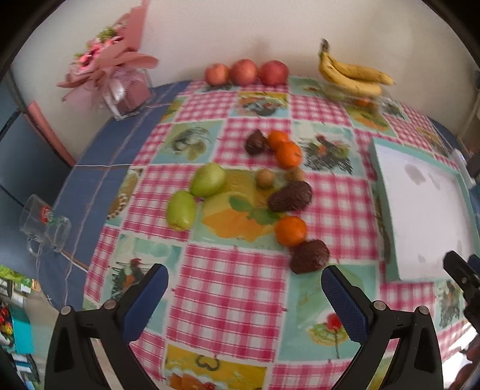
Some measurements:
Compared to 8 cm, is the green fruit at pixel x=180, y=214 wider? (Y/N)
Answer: N.
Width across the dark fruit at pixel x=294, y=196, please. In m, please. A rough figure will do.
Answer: 0.03 m.
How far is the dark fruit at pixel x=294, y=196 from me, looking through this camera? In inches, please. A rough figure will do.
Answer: 8 in.
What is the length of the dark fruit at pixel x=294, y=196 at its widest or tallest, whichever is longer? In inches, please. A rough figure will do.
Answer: 2 in.
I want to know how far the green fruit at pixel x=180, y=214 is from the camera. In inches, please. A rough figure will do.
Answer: 8 in.
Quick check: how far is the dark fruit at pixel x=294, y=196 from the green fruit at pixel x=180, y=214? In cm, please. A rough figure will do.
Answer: 13 cm.
